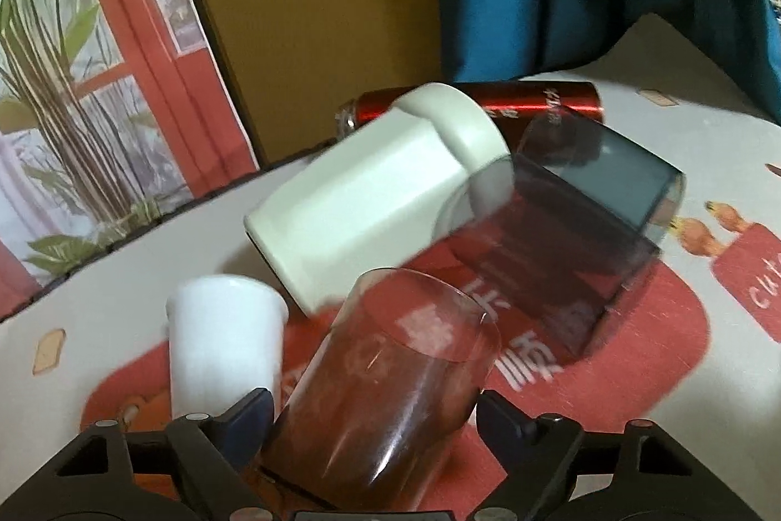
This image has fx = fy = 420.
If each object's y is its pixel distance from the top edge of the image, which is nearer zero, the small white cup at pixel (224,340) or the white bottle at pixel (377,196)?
the white bottle
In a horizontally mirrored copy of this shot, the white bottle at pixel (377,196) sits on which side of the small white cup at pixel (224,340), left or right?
left
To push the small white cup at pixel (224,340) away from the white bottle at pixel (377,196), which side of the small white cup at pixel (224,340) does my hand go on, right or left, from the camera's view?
right
